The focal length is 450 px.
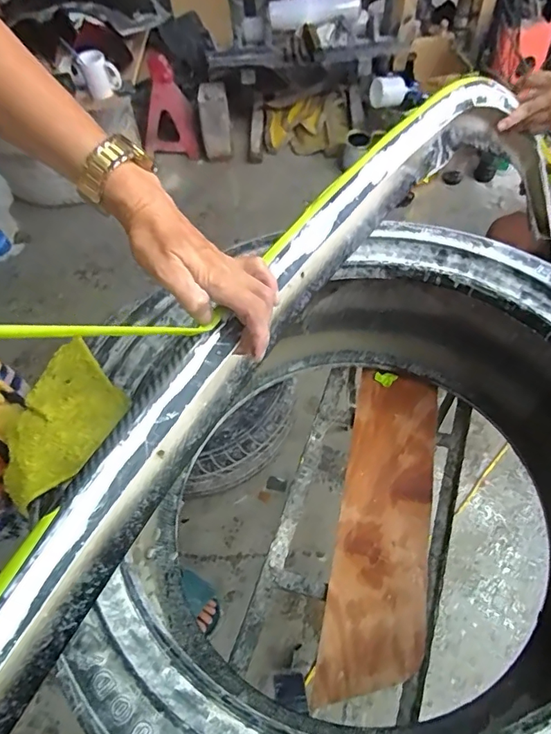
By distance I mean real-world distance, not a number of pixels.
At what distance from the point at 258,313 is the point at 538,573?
1142 mm

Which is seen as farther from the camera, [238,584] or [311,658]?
[238,584]

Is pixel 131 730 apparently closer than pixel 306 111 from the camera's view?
Yes

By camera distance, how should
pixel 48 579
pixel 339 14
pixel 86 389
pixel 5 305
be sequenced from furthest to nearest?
pixel 339 14 → pixel 5 305 → pixel 86 389 → pixel 48 579

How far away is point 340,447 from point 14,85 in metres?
1.138

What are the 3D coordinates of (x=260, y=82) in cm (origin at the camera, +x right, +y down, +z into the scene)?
(-5.9, -134.6, 249.8)

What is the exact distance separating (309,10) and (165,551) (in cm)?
239.8

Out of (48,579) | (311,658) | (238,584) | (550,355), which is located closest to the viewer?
(48,579)

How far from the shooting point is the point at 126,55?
6.165 feet

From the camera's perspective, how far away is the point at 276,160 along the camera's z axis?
7.454ft

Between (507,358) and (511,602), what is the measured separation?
733mm

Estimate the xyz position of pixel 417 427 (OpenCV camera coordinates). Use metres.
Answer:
(0.230, 0.105, 0.708)

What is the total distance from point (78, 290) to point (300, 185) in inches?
42.48

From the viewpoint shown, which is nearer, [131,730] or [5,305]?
[131,730]

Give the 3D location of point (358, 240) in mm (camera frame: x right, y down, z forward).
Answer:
(107, -149, 598)

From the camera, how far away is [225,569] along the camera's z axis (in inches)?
45.15

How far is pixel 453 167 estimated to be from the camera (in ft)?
6.895

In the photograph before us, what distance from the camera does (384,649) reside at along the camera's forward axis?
20.51 inches

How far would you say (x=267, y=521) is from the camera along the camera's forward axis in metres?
1.215

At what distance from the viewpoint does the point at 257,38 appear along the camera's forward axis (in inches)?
87.34

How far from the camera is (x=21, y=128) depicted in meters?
0.371

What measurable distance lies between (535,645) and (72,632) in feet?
1.734

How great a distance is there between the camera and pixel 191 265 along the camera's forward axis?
1.190 ft
